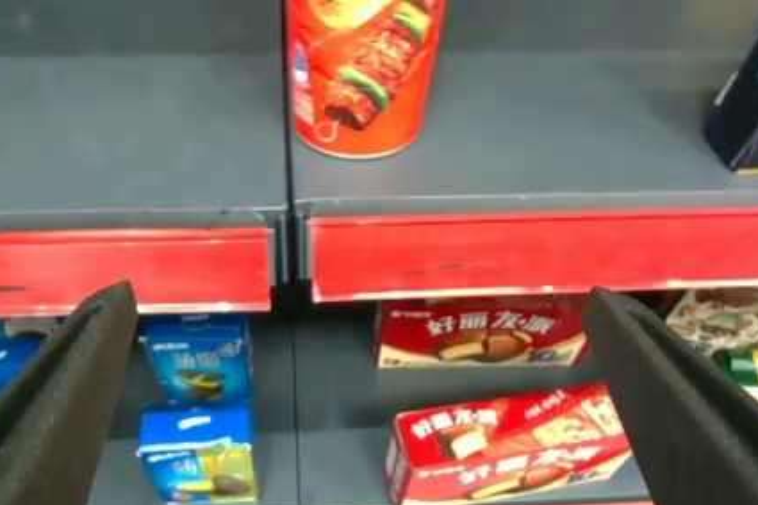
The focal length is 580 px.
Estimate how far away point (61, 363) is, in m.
0.099
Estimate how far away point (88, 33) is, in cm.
37.4
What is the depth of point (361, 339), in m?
0.758
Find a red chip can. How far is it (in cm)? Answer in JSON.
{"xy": [362, 43], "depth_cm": 25.8}
